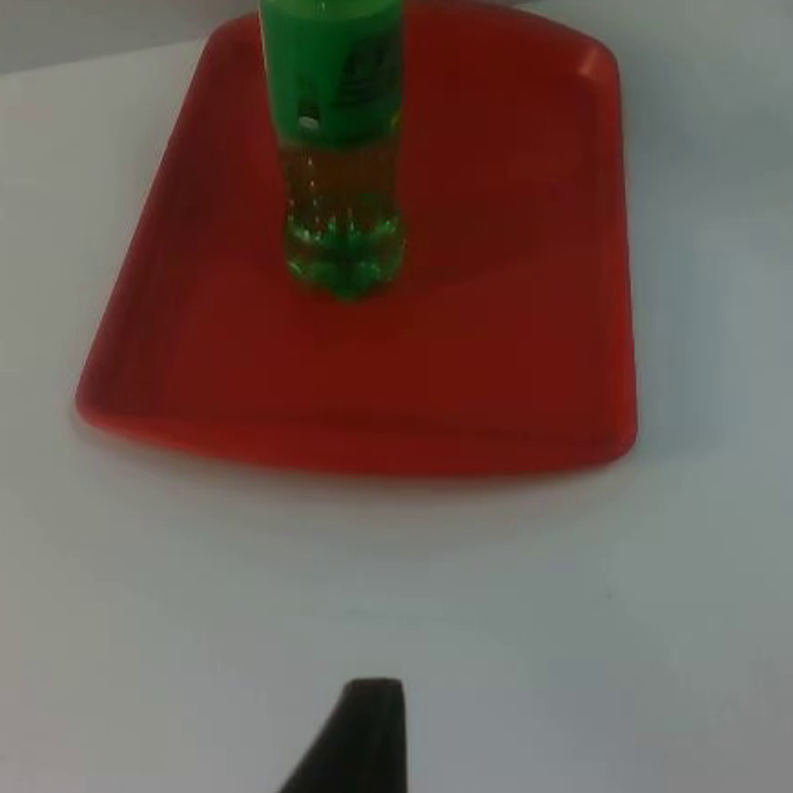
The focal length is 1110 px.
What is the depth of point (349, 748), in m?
0.099
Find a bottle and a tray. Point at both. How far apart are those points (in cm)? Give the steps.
Bottle: pixel (330, 39), depth ≈ 45.1 cm
Tray: pixel (489, 367), depth ≈ 54.0 cm
Difference in the image plane ≈ 14.2 cm
Depth difference = 54.0 - 45.1 = 8.9 cm
Distance = sqrt(difference in the image plane^2 + depth difference^2) = sqrt(14.2^2 + 8.9^2) = 16.8 cm
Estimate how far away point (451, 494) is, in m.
0.493
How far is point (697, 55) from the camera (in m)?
0.733
